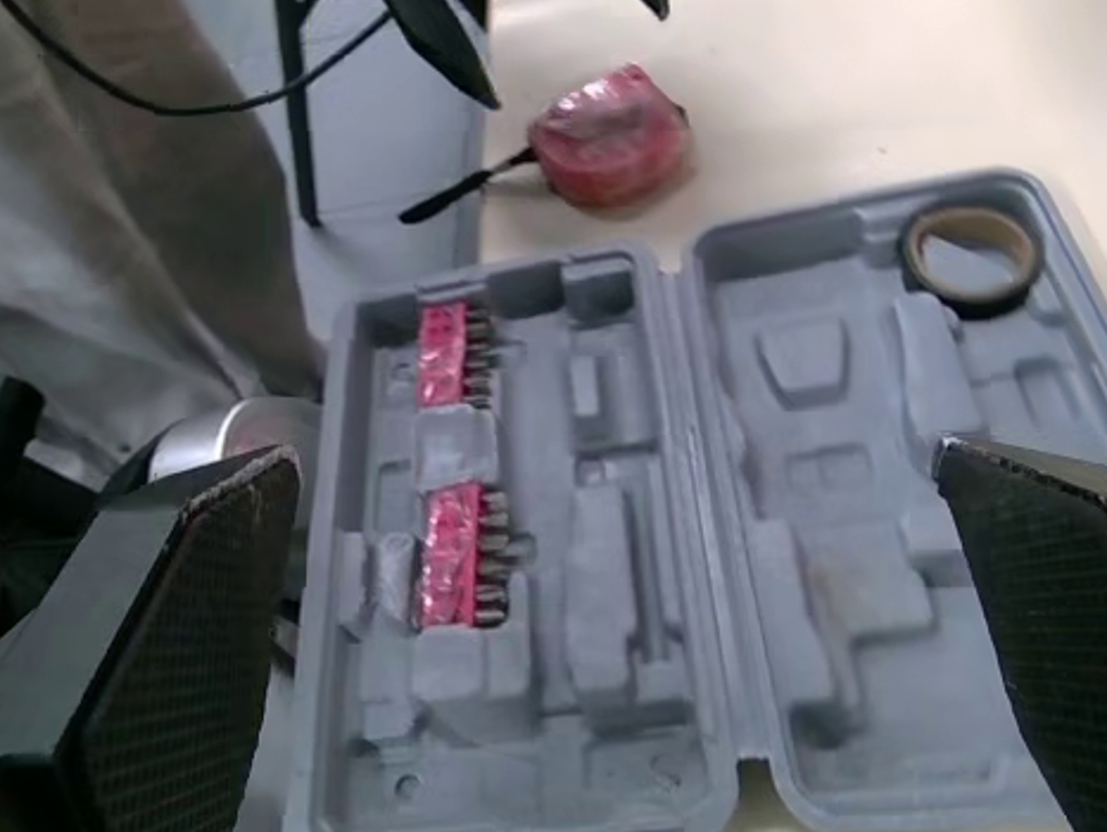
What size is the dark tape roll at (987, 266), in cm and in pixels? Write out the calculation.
Physical span: about 4.4 cm
Endpoints: (909, 224), (1030, 290)
Span in the image = sqrt((1030 - 909)^2 + (290 - 224)^2) = 138 px
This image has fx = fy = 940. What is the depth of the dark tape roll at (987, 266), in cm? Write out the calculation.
Depth = focal length * physical span / span in the image = 940 * 4.4 / 138 = 30.0 cm
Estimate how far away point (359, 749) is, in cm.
26.4
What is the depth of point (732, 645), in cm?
24.4
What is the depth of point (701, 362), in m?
0.301
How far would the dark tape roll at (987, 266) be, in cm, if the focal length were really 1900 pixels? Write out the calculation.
Depth = focal length * physical span / span in the image = 1900 * 4.4 / 138 = 60.6 cm
